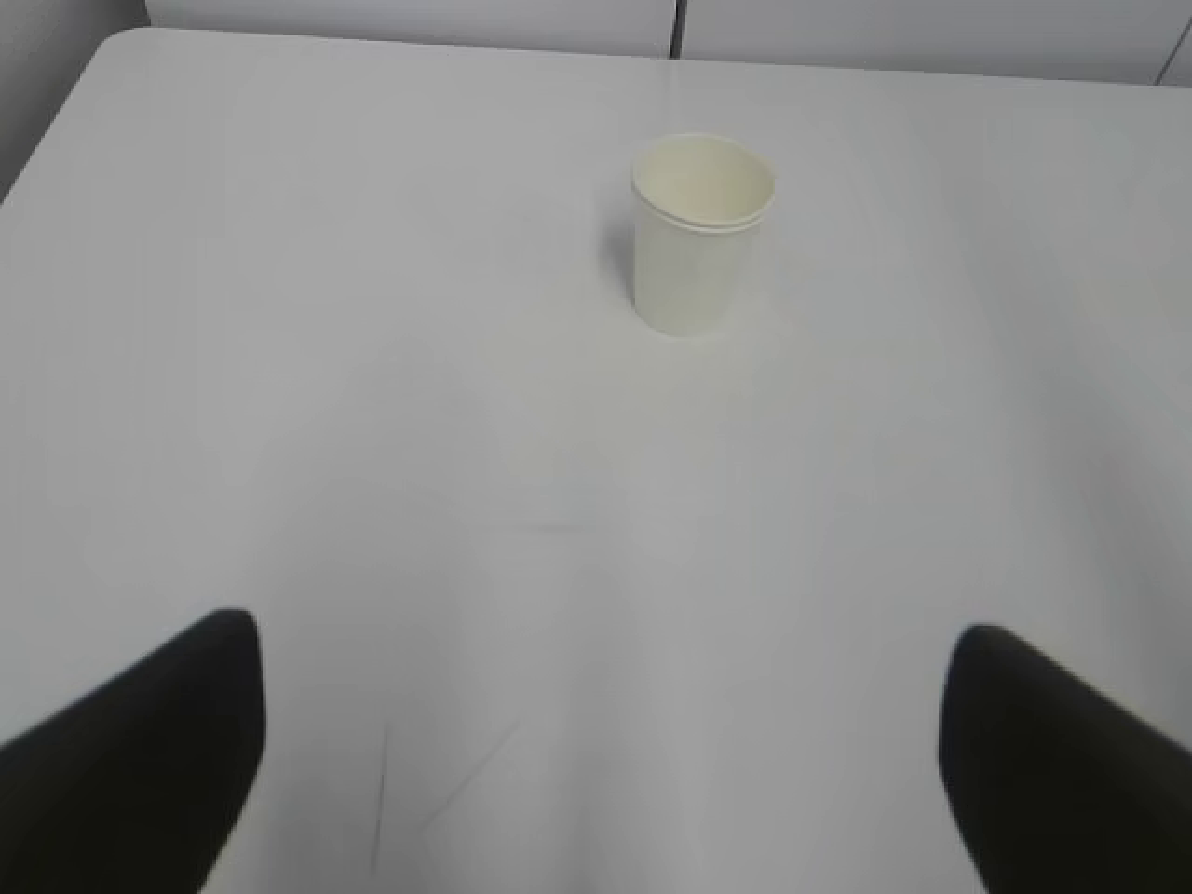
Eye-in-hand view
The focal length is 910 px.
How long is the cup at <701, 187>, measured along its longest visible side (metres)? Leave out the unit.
0.098
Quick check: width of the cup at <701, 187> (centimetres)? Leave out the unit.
5.5
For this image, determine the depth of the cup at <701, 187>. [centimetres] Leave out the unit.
46.4
